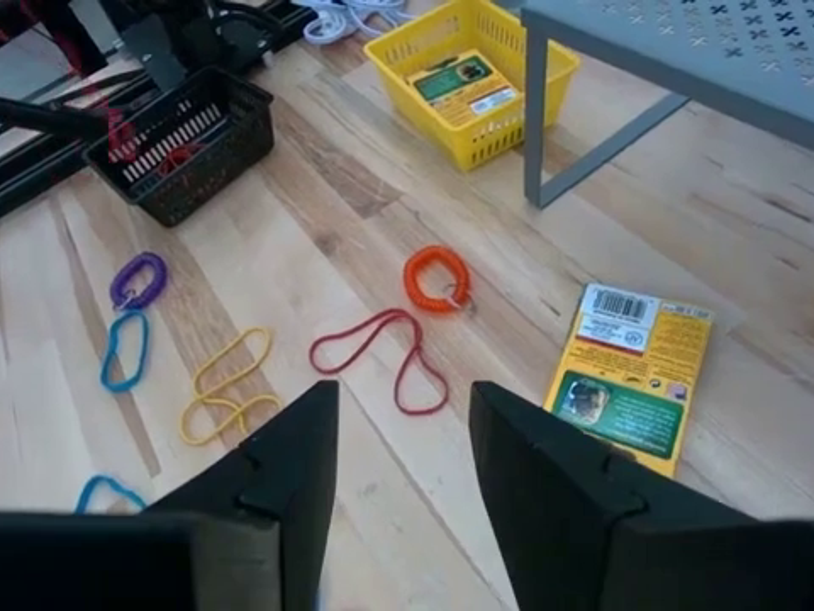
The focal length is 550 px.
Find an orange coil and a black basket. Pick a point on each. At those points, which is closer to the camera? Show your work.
Orange coil: at (429, 255), depth ≈ 40.3 cm
Black basket: at (158, 185), depth ≈ 45.6 cm
Compare the depths: 40.3 < 45.6
Closer: orange coil
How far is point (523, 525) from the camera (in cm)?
8.0
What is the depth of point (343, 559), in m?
0.307
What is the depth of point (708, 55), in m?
0.236
